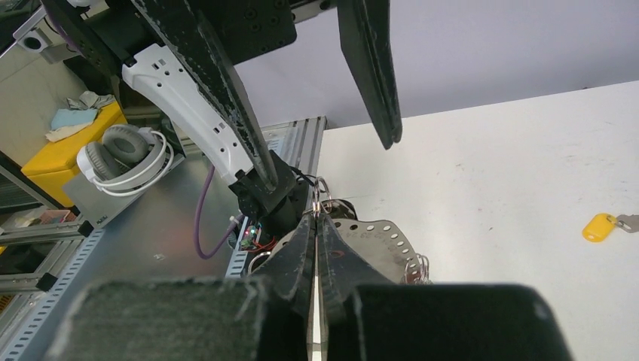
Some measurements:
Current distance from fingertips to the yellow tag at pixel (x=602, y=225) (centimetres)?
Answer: About 44.4 cm straight-line.
